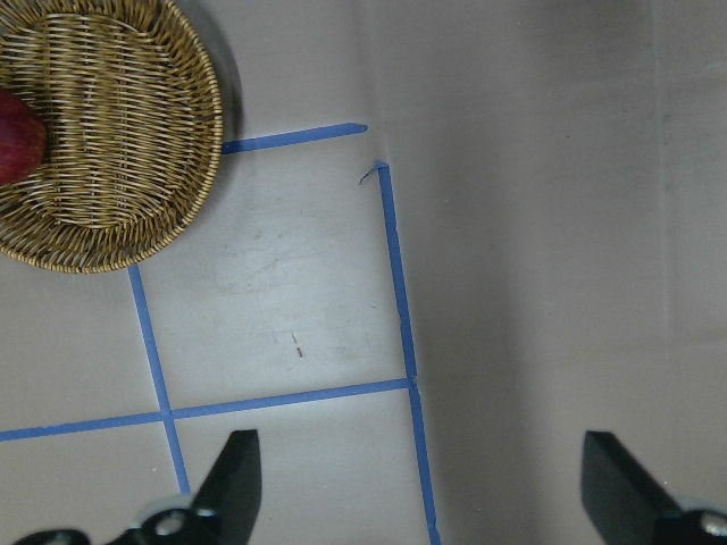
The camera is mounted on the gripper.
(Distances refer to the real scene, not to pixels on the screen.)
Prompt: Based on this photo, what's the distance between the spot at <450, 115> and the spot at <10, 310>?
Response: 43.7 cm

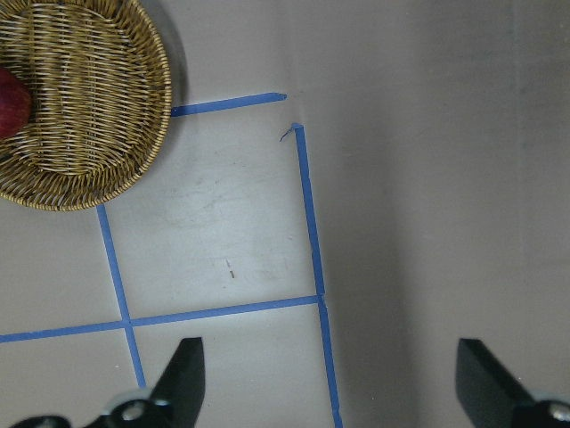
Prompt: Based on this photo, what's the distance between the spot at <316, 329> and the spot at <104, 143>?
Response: 32.5 cm

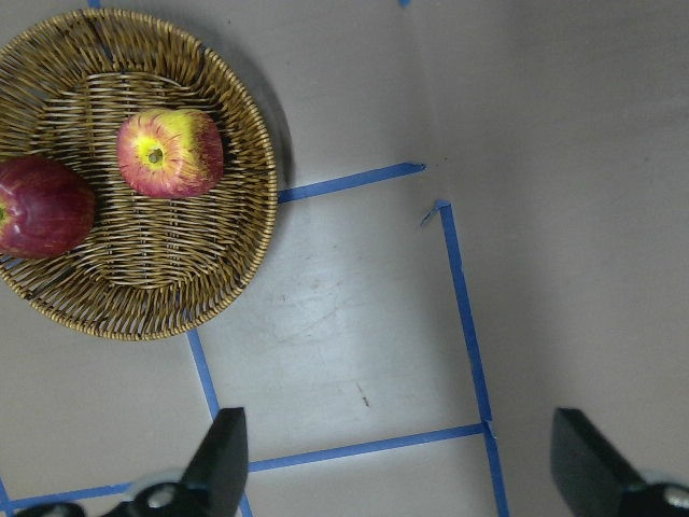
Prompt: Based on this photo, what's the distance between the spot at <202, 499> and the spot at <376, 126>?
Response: 33.3 cm

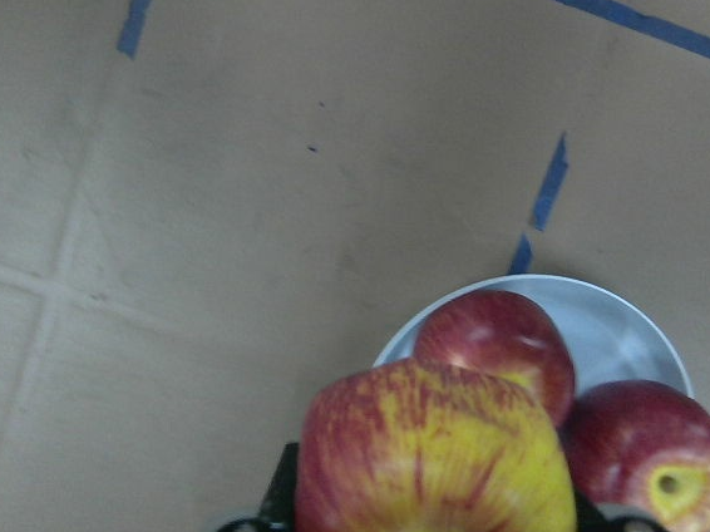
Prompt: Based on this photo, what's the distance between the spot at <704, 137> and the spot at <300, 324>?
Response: 23.5 cm

